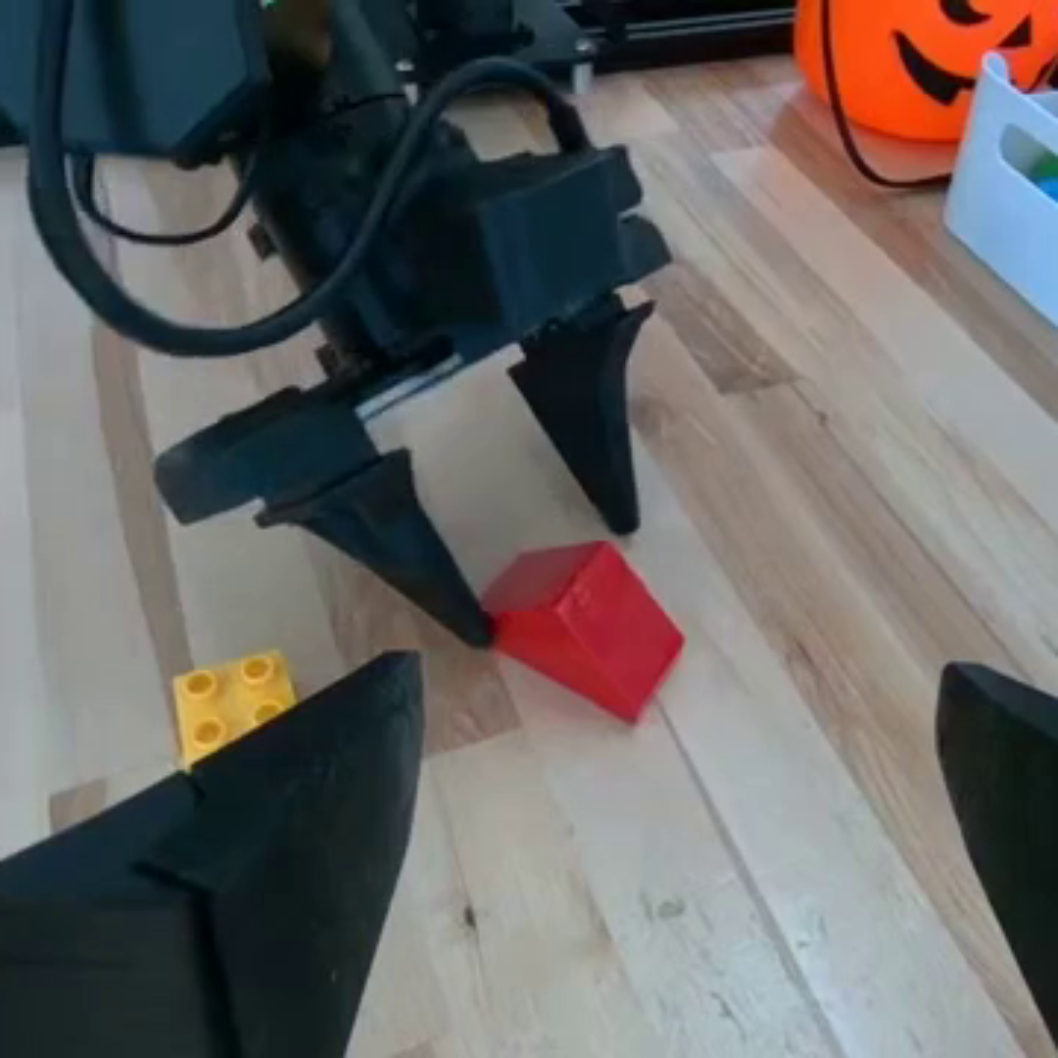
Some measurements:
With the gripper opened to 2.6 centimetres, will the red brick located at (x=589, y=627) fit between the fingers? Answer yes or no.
no
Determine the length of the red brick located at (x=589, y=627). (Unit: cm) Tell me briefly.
Best guess, 6.2 centimetres.
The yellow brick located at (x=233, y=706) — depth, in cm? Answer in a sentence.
The camera is 26.7 centimetres from the yellow brick located at (x=233, y=706).
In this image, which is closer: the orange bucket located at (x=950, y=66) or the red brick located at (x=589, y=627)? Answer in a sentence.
It looks like the red brick is nearer.
